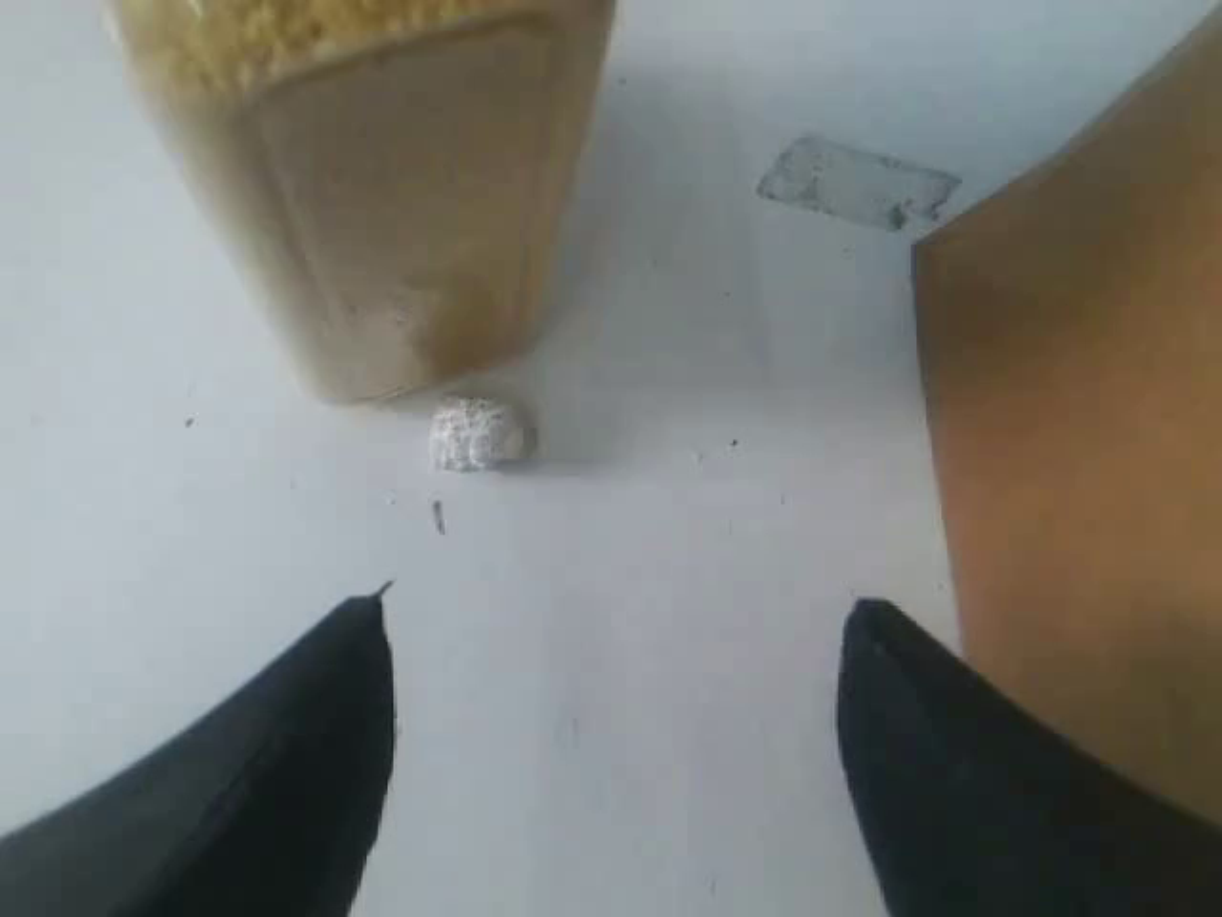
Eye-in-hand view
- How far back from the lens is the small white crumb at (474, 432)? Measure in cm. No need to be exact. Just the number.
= 20
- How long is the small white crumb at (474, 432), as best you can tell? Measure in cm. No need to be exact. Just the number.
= 2
